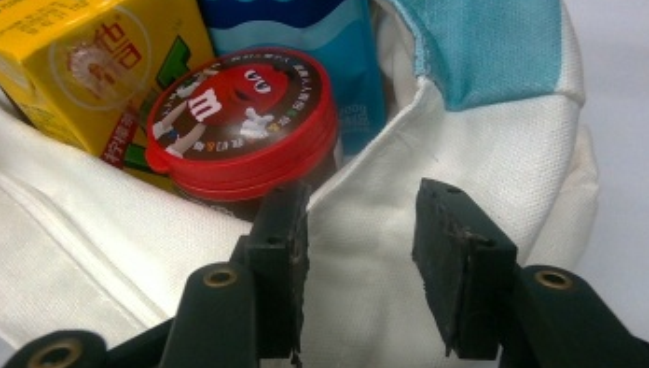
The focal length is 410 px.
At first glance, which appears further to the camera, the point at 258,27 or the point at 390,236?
the point at 258,27

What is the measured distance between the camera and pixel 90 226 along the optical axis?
0.487ft

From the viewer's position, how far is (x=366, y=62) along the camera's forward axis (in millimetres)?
168

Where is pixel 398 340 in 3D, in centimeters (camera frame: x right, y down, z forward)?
(2.1, 4.5, 11.4)

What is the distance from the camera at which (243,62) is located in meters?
0.15

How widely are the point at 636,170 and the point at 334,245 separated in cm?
15.8

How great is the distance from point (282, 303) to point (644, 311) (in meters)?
0.14

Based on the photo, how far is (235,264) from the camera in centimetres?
7.3

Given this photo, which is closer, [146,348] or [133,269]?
[146,348]

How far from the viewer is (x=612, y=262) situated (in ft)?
0.52

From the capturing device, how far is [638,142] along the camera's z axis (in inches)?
7.62

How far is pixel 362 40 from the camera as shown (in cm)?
16.1

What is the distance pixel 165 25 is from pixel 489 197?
128mm

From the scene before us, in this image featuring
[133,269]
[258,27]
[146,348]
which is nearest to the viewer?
[146,348]

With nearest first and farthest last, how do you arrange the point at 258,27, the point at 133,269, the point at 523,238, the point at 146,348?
1. the point at 146,348
2. the point at 523,238
3. the point at 133,269
4. the point at 258,27

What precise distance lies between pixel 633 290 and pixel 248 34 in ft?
0.57

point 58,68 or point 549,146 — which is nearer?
point 549,146

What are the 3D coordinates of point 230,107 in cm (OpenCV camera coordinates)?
(-3.0, -2.5, 13.1)

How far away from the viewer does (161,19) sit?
149 millimetres

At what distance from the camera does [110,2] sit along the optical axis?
0.442ft

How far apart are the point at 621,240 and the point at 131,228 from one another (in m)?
0.18

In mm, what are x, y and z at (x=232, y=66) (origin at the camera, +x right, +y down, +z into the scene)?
(-34, -43, 148)

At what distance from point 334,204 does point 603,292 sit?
0.11m
